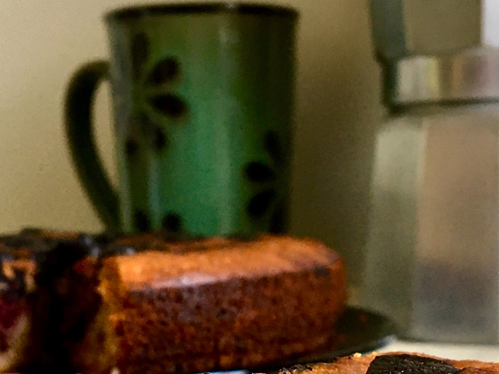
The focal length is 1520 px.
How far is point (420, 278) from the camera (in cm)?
60.5
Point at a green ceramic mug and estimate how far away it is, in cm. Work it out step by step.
Pixel: (191, 119)
Edges: (158, 228), (226, 3)
Size in pixels = √((226 - 158)² + (228 - 3)²) = 235 px
Physical size ≈ 10.5 cm
Distance from the camera = focal length · physical size / size in pixels = 1520 · 10.5 / 235 = 67.9 cm
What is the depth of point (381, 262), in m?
0.63
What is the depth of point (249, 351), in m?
0.58
